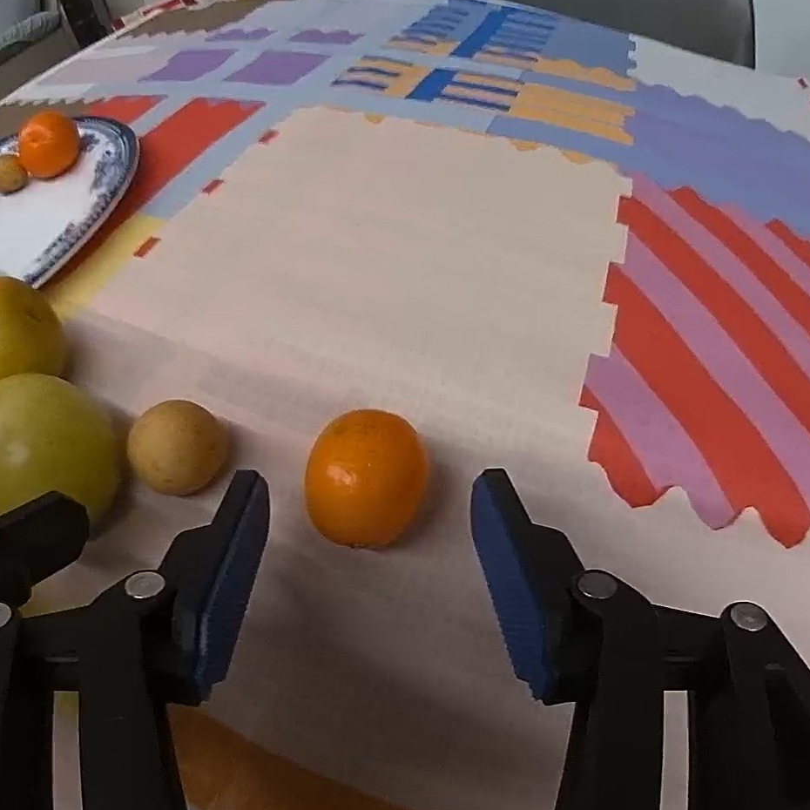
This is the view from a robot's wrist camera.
How far does the camera sit from the large yellow-green fruit near 35,432? 11.4 centimeters
How far does the camera sit from the blue-patterned plate? 23.5 centimeters
How far does the camera sit from the small yellow fruit near 175,448? 13.1 centimeters
How far does the camera sit from the orange near 368,468? 11.9 centimeters
Determine whether the orange near 368,468 is narrower than 4 centimeters. Yes
I want to know how far the large yellow-green fruit near 35,432 is from the blue-patterned plate near 24,236. 17.2 centimeters
